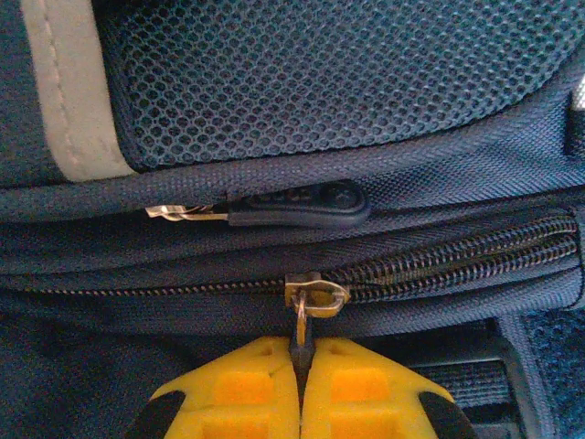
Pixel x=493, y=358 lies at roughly nine centimetres from the camera.
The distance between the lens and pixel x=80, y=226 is eight centimetres.
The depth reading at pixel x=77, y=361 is nine centimetres.
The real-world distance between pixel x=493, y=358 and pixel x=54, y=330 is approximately eleven centimetres.
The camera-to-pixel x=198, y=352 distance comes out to ten centimetres.
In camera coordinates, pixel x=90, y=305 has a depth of nine centimetres.
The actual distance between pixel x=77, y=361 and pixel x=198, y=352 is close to three centimetres.
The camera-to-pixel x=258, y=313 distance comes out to nine centimetres.
